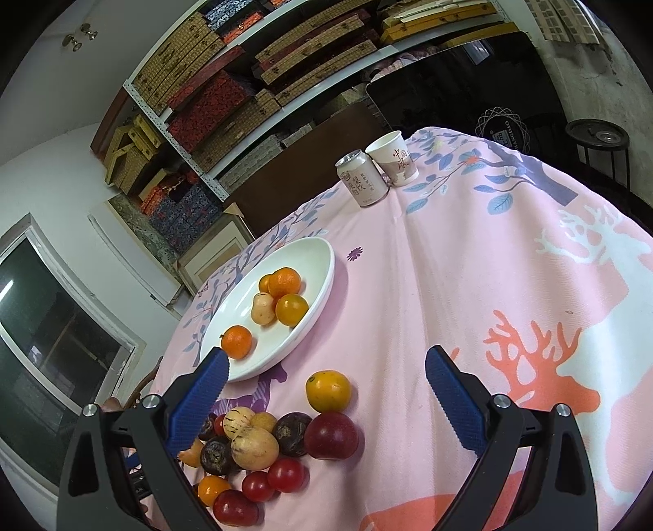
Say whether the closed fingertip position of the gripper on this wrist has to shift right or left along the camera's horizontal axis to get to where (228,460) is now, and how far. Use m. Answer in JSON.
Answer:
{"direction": "left", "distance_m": 0.092}

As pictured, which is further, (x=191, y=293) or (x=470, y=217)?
(x=191, y=293)

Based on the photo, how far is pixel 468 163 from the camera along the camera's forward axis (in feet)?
0.964

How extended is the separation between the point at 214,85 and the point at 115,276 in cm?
117.9

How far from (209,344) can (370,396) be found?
11.29 inches

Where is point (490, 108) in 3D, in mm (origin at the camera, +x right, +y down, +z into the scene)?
(723, -756, 748)

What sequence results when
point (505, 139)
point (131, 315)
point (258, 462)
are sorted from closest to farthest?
1. point (258, 462)
2. point (505, 139)
3. point (131, 315)

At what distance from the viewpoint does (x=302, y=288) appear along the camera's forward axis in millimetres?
354

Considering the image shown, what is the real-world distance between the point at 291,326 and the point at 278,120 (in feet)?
3.559

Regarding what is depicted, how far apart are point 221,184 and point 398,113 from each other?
3.217 feet

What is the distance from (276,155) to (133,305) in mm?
1186

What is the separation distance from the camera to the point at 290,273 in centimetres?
33.4

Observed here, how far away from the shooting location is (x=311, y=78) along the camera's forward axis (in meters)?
0.863

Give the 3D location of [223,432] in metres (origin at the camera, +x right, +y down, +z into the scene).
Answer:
(-0.114, 0.167, 0.220)

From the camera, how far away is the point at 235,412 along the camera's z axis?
0.214 meters

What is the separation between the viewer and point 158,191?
4.277 feet

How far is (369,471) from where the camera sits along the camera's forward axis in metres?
0.132

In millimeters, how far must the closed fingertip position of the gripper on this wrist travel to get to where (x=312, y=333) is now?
154

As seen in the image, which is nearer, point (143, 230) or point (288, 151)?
point (288, 151)

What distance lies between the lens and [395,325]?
216 mm

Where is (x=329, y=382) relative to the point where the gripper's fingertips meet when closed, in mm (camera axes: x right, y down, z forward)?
(0, 42, 52)

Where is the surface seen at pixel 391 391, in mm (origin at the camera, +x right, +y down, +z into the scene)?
(46, 83, 169)

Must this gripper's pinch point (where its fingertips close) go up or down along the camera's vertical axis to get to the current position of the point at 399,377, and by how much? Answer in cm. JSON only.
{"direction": "down", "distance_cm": 3.7}

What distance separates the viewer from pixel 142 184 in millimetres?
1293

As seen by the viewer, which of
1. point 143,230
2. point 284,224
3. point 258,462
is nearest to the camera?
point 258,462

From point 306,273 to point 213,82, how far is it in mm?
1074

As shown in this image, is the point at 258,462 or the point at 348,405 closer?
the point at 258,462
